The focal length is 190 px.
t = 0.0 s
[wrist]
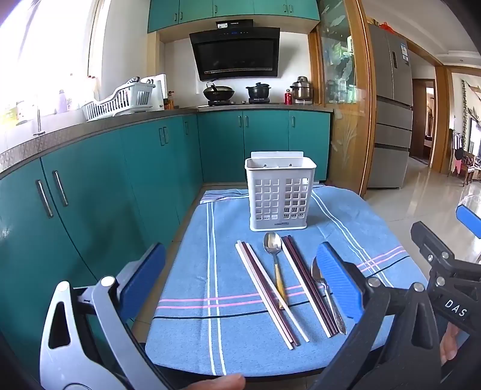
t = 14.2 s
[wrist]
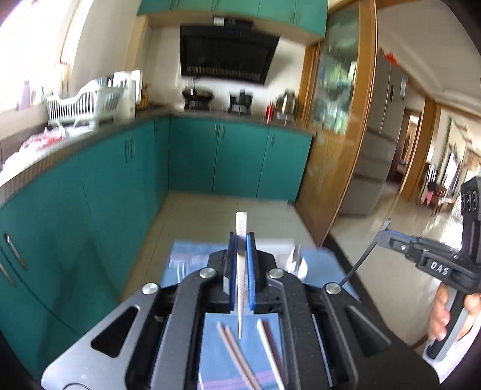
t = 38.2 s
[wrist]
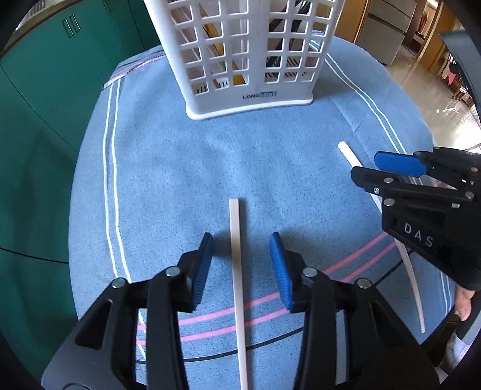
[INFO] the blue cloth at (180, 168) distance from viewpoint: 6.0 inches.
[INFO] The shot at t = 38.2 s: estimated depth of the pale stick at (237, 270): 4.8 inches.
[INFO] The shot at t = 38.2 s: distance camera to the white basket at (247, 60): 4.7 inches.
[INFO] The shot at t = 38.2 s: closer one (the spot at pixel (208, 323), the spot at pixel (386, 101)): The spot at pixel (208, 323).
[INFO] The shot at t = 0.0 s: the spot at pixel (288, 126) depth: 63.0 inches.
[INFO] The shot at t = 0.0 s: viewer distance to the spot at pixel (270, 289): 10.9 inches.
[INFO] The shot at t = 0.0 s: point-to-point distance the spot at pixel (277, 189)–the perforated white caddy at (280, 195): 0.7 inches.
